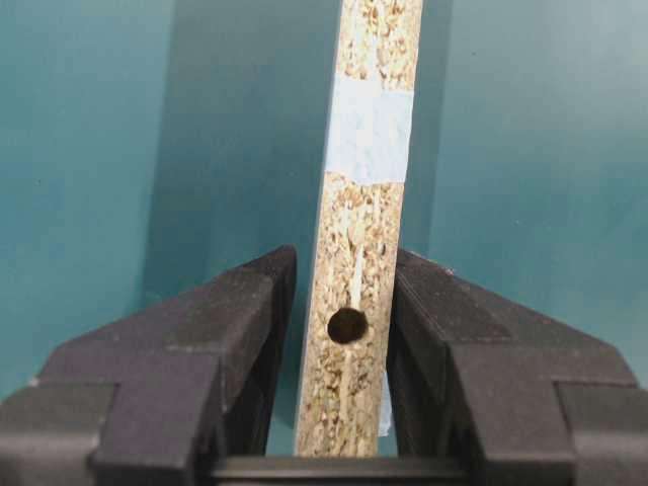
Operator: What depth would a depth sensor at the camera report for the board located at (359,213), in cm?
Robot: 12.8
Operator: Compute the norm of the vector from the board located at (359,213) to the spot at (589,373). In cm, please.
Robot: 6.0
Operator: How long would a straight line from the spot at (269,91) to the spot at (476,85) be, in cm?
Robot: 5.2
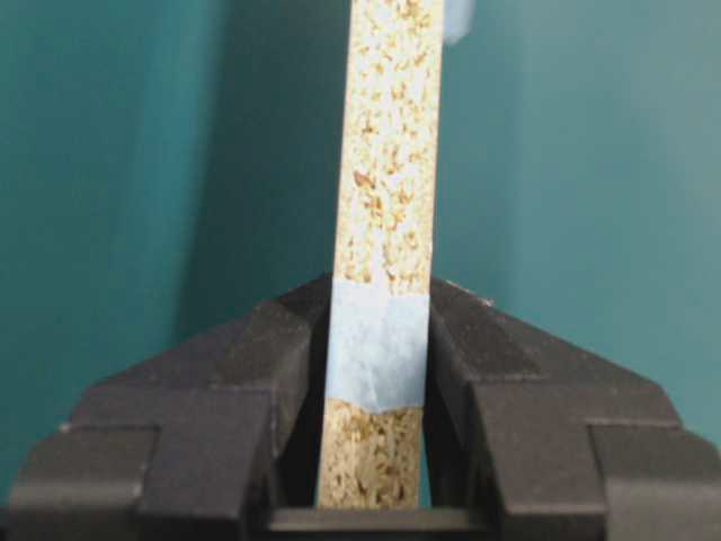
Operator: What depth would a depth sensor at the camera report for the spot at (541,184), in cm?
Robot: 17.4
Operator: Compute the norm of the vector from the spot at (38,92) to the speckled board located at (389,147). In cm, please.
Robot: 12.6
Operator: How long would a straight line from the spot at (541,184) to the spot at (390,379) be, in cm?
Robot: 7.9
